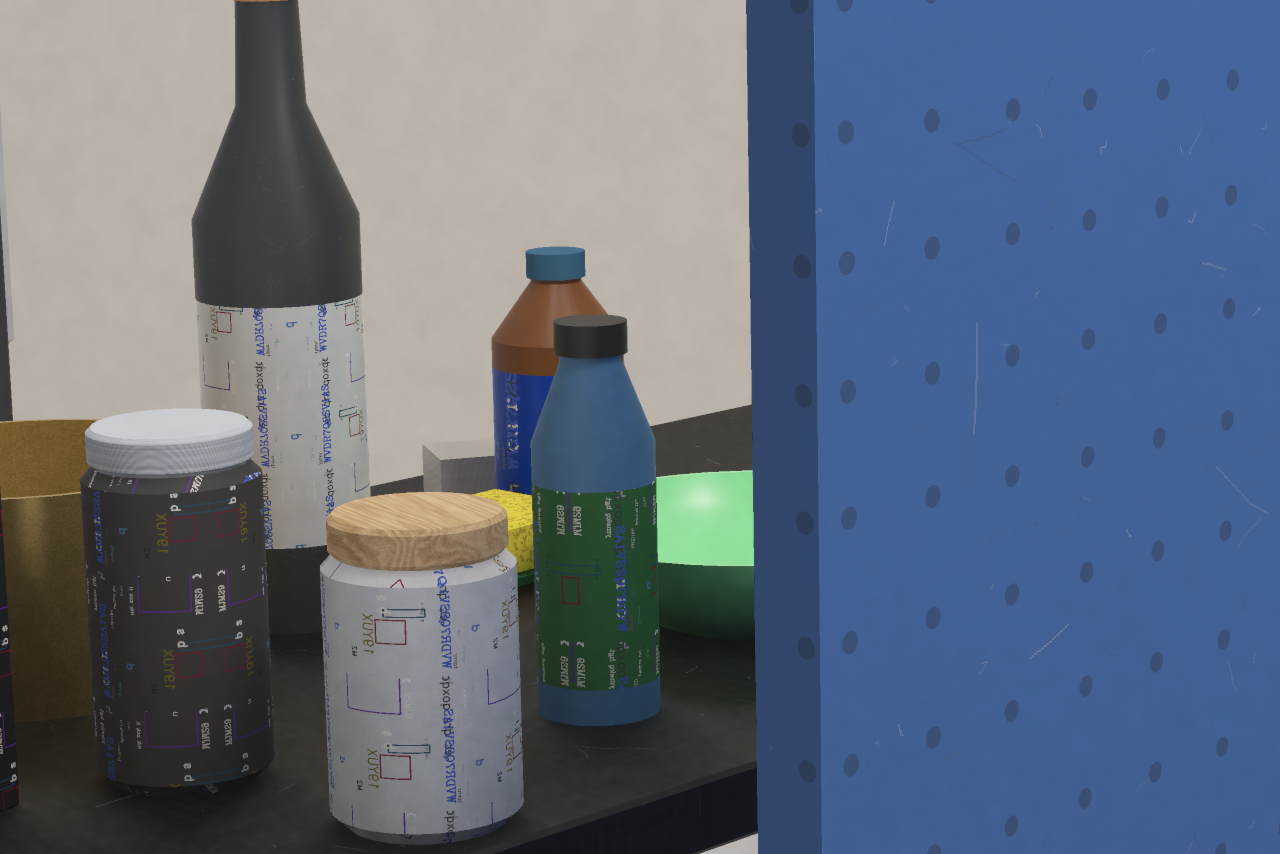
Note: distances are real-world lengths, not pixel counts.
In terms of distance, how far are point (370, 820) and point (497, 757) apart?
0.051 m

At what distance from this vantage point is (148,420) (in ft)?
4.045

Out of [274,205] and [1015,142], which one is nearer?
[1015,142]

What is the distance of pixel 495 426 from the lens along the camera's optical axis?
163.5 centimetres

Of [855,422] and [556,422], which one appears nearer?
[855,422]

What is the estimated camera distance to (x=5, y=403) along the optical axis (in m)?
3.106

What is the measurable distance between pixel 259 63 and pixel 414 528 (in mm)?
360

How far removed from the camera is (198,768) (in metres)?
1.219

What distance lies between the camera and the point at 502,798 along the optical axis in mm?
1171

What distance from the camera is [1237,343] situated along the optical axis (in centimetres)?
81.8

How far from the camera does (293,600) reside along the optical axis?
4.774 ft

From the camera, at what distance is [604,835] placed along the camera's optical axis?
1199 millimetres

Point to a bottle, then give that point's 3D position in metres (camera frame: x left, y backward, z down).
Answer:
(595, 534), at (0.018, -1.290, 0.043)

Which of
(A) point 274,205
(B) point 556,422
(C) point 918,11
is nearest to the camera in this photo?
(C) point 918,11

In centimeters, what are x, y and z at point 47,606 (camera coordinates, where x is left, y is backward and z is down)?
(24.4, -132.1, 7.4)

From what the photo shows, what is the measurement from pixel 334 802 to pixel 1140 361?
0.479m

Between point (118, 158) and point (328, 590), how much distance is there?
3.098 m

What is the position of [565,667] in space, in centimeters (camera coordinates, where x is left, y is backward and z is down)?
(3.0, -130.5, 9.8)
